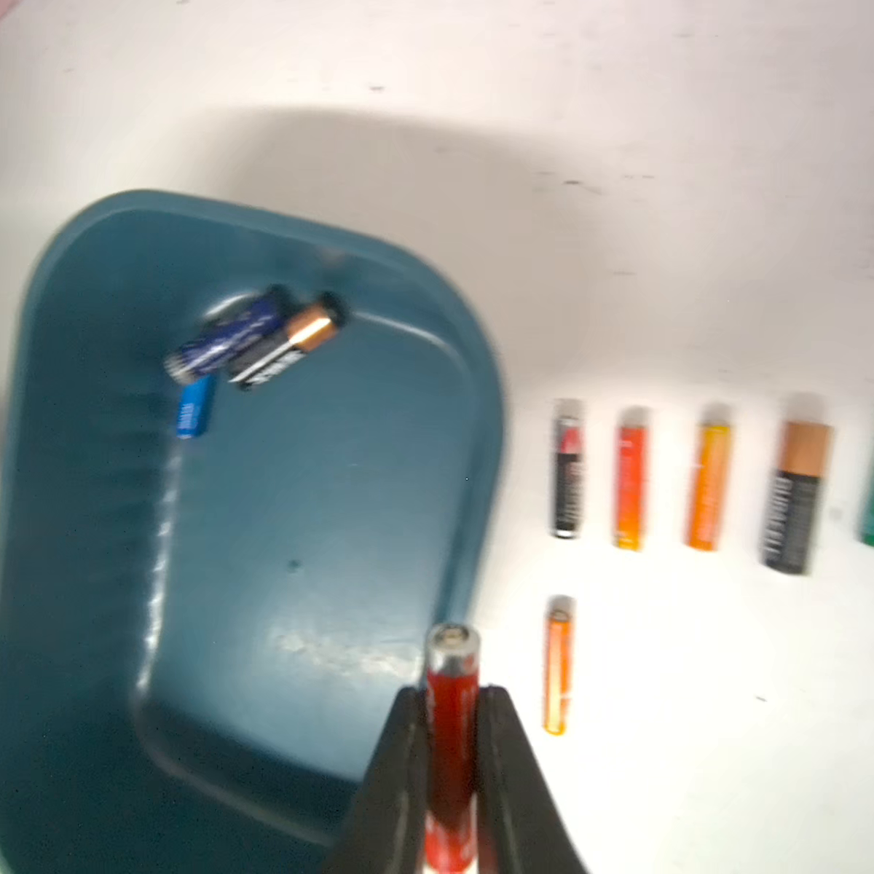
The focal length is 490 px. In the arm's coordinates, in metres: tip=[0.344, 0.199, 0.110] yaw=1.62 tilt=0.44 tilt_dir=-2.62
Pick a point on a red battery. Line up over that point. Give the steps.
Red battery: at (451, 664)
Where the gripper would land: (440, 716)
Error right in the picture ≈ 0.004 m
Error up in the picture ≈ 0.016 m
Picture right, in the arm's axes = (cos(yaw), sin(yaw)) = (cos(1.62), sin(1.62)) = (-0.049, 0.999)
Picture up, in the arm's axes = (-sin(yaw), cos(yaw)) = (-0.999, -0.049)
Move = error right * picture right + error up * picture up = 0.004 * (-0.049, 0.999) + 0.016 * (-0.999, -0.049) = (-0.016, 0.003) m
Target = tip + move = (0.344, 0.199) + (-0.016, 0.003) = (0.328, 0.202) m
Length of the move = sqrt((-0.016)^2 + 0.003^2) = 0.016 m
Lined up already (within 0.02 m)? 0.016 < 0.02, so yes
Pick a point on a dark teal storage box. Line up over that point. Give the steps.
Dark teal storage box: at (345, 493)
Where the gripper would land: (440, 716)
Error right in the picture ≈ -0.063 m
Error up in the picture ≈ 0.020 m
Picture right, in the arm's axes = (cos(yaw), sin(yaw)) = (cos(1.62), sin(1.62)) = (-0.049, 0.999)
Picture up, in the arm's axes = (-sin(yaw), cos(yaw)) = (-0.999, -0.049)
Move = error right * picture right + error up * picture up = -0.063 * (-0.049, 0.999) + 0.020 * (-0.999, -0.049) = (-0.017, -0.064) m
Target = tip + move = (0.344, 0.199) + (-0.017, -0.064) = (0.327, 0.135) m
Length of the move = sqrt((-0.017)^2 + (-0.064)^2) = 0.066 m
Lined up already (within 0.02 m)? 0.066 >= 0.02, so no
